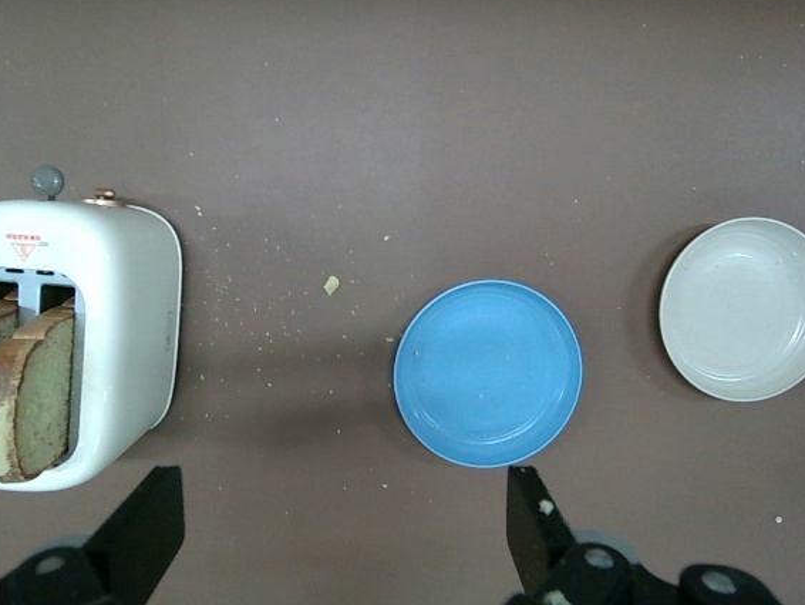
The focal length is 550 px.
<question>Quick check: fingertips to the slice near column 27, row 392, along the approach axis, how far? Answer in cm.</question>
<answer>18.5 centimeters.</answer>
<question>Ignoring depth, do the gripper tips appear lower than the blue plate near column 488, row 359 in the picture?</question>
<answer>Yes.</answer>
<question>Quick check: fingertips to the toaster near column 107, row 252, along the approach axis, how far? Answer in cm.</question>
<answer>25.2 centimeters.</answer>
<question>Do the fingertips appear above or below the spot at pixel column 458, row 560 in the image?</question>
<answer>Above.</answer>
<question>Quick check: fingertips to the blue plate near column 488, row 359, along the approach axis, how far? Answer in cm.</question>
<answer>41.9 centimeters.</answer>
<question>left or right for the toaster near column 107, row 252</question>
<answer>Left.</answer>
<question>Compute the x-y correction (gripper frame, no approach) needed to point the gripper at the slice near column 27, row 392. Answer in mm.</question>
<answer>Left: 218 millimeters, down: 33 millimeters.</answer>
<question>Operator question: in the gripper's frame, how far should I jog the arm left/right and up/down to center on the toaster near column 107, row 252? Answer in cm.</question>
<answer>Left: 19.5 centimeters, up: 5.3 centimeters.</answer>
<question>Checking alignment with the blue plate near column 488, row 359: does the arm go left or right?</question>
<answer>Right.</answer>
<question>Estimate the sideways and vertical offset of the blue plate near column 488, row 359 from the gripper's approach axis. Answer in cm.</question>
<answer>Right: 12.4 centimeters, down: 7.1 centimeters.</answer>
